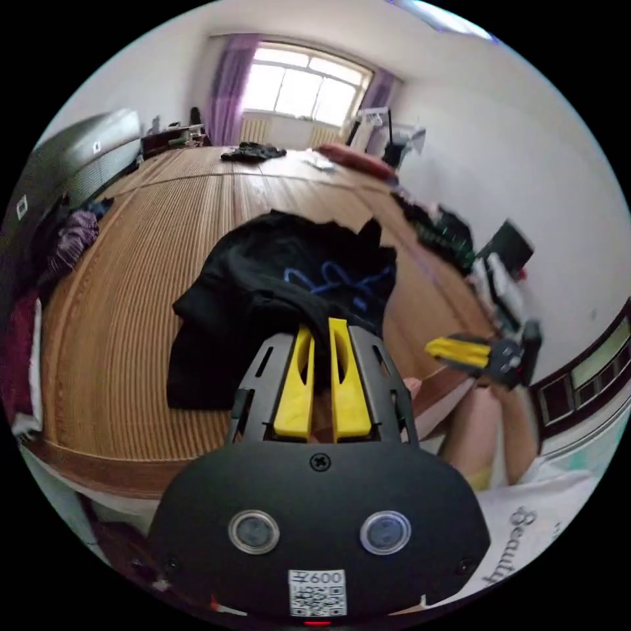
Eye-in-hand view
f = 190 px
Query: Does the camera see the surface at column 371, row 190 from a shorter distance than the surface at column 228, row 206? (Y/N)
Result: N.
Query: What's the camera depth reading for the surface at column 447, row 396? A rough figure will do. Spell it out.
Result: Forty-eight centimetres.
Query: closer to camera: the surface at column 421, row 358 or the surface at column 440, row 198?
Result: The surface at column 421, row 358.
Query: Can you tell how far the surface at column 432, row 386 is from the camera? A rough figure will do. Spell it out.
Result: Forty-eight centimetres.
